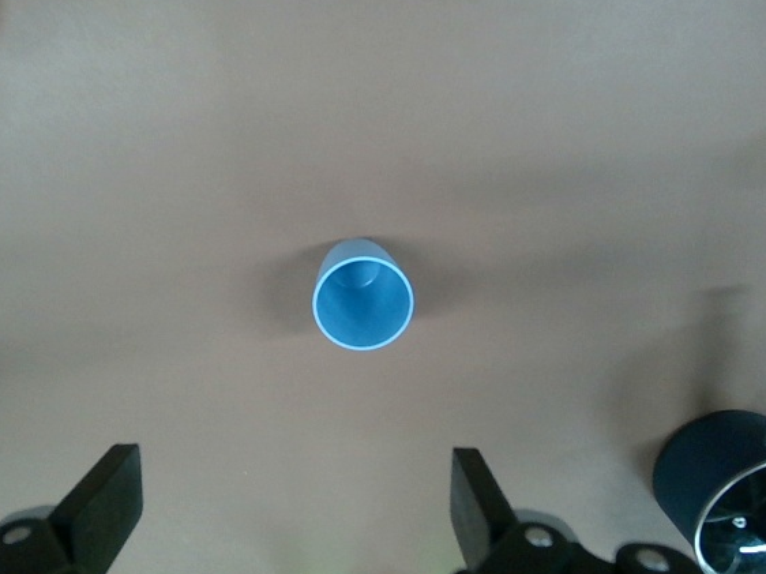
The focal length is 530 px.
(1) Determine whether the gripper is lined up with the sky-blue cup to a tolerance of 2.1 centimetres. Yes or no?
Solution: No.
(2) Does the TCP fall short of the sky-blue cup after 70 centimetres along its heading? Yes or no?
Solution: No.
